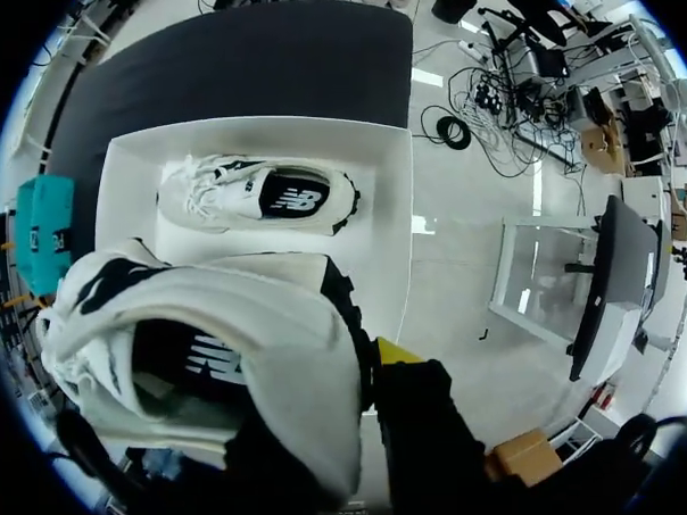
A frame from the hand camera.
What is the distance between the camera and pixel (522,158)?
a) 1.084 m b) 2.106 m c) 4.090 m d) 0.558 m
a
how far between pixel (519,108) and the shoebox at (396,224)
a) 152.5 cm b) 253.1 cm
a
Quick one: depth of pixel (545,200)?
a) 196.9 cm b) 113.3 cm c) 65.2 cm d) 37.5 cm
b
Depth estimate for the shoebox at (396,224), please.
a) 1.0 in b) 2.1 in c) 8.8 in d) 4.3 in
c
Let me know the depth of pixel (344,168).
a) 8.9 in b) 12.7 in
b
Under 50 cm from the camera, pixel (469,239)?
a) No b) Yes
a
